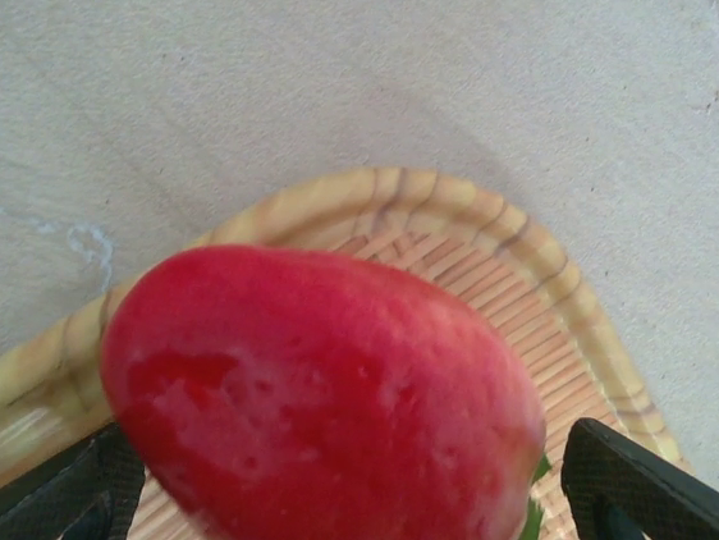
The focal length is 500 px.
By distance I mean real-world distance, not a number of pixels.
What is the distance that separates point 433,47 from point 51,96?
10.0cm

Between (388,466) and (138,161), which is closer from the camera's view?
(388,466)

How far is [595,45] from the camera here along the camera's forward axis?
0.542ft

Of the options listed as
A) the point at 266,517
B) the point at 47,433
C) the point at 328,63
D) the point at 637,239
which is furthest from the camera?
the point at 637,239

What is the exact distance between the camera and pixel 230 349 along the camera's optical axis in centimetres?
6.7

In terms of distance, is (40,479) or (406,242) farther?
(406,242)

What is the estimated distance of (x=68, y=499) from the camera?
0.069 m

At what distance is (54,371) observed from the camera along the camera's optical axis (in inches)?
3.35

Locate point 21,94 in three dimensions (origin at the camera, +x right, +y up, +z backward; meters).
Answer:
(-0.075, 0.039, -0.107)

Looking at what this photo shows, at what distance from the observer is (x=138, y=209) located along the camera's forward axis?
0.114 meters

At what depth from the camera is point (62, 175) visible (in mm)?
109

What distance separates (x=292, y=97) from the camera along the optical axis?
0.421 feet

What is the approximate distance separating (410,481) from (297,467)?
15mm

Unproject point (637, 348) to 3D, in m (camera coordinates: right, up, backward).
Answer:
(0.091, -0.026, -0.164)

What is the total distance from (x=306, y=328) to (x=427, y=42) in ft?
0.355

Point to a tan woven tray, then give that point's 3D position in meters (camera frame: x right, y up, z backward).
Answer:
(453, 206), at (0.022, 0.015, -0.115)

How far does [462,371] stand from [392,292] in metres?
0.016

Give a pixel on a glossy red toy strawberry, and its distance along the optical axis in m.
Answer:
[325,405], 0.066 m

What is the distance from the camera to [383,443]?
0.066 m
